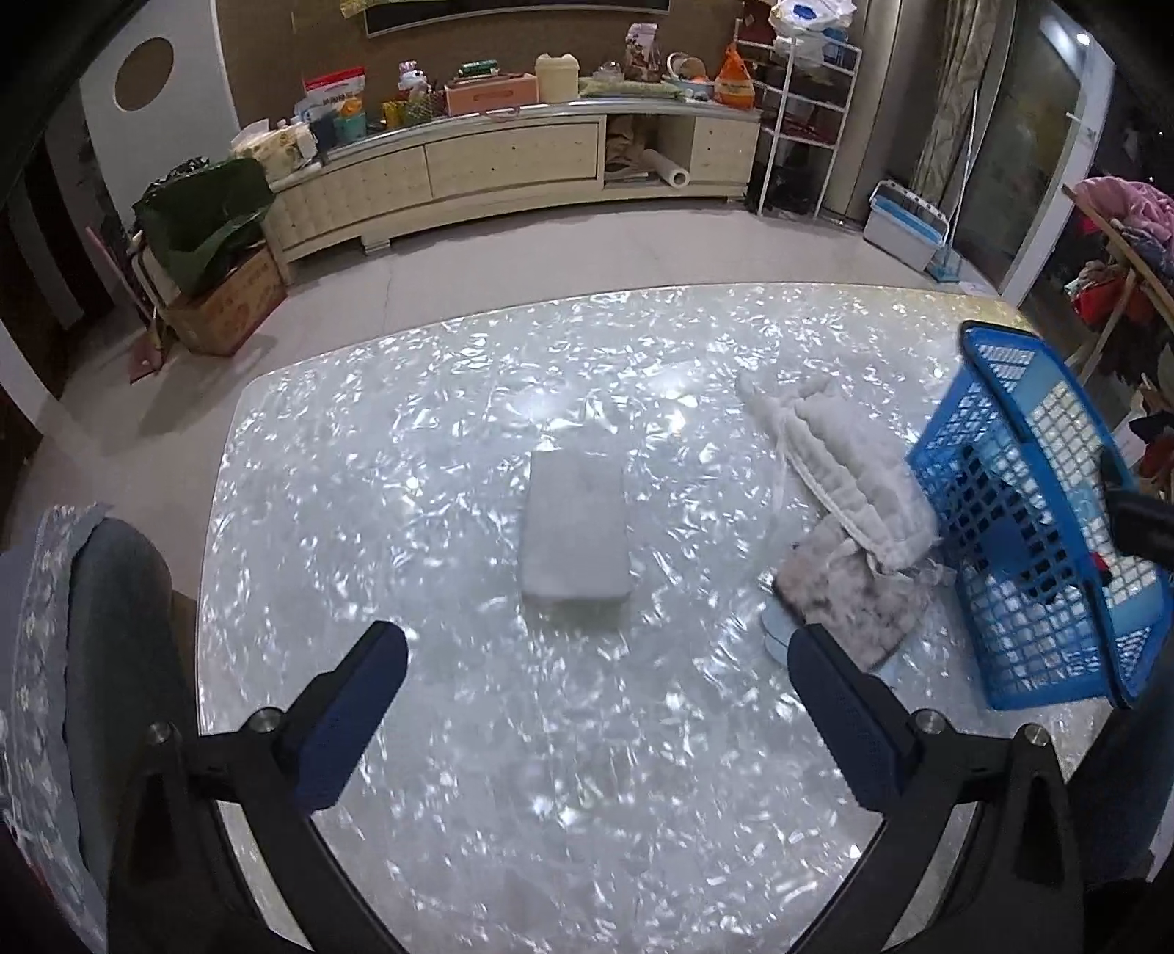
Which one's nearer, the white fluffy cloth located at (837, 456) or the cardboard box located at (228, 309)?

the white fluffy cloth

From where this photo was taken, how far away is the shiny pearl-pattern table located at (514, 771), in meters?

about 0.203 m

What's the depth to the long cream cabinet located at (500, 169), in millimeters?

about 1139 mm

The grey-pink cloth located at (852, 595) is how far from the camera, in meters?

about 0.239 m

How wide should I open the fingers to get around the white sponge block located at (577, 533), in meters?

about 0.059 m

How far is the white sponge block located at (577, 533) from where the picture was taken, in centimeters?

about 25.3 cm

